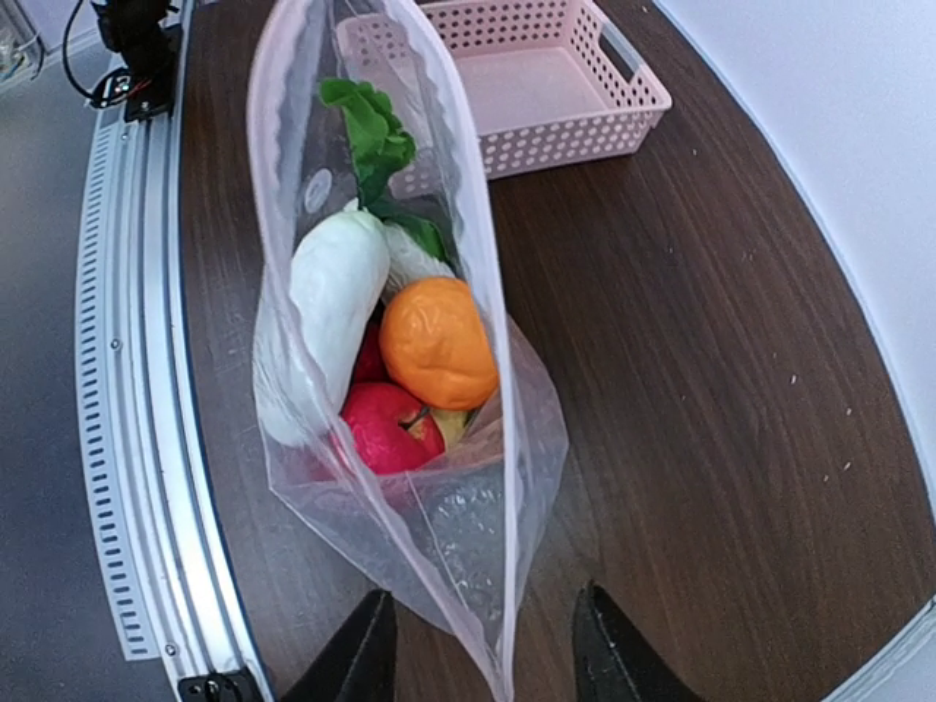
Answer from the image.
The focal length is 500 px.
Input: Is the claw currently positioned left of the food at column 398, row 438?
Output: No
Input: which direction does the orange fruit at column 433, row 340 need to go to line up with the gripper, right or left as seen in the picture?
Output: Right
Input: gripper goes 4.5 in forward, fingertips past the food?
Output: No
